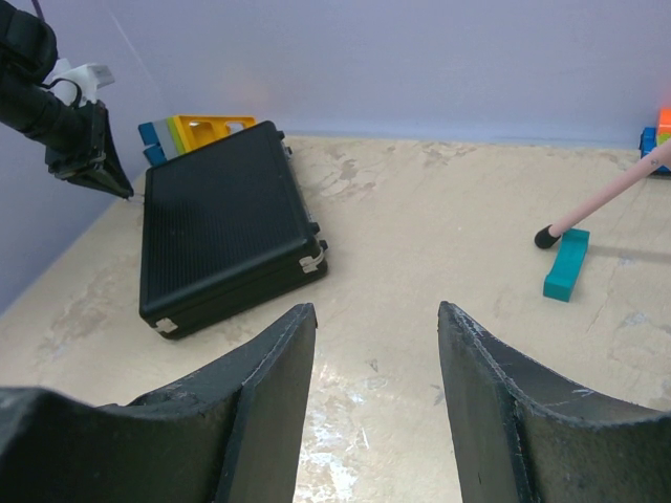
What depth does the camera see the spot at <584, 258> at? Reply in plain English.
The camera is 445 mm from the spot at <584, 258>.
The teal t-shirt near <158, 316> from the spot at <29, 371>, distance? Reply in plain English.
I don't see any teal t-shirt in this image.
